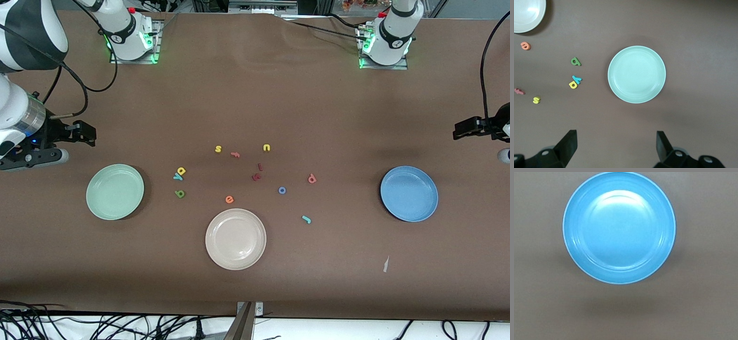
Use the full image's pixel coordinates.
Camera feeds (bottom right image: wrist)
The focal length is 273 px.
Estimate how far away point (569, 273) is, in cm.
52.2
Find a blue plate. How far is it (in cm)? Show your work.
Location: (619, 226)
Edge pixels: (562, 227), (675, 227)
Apparent size = 675 - 562 = 113 px
True size: about 19.8 cm
Depth = focal length * true size / apparent size = 273 * 19.8 / 113 = 47.8 cm
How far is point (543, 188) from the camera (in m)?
0.480
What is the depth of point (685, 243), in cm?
50.9
